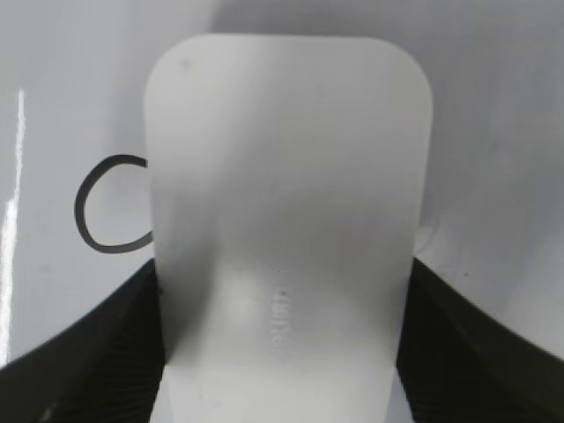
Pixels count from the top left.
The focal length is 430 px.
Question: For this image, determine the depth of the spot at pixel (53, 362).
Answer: 7.1 cm.

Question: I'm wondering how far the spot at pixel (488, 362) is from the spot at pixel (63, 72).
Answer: 14.1 cm.

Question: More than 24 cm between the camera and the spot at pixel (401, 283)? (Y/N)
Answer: N.

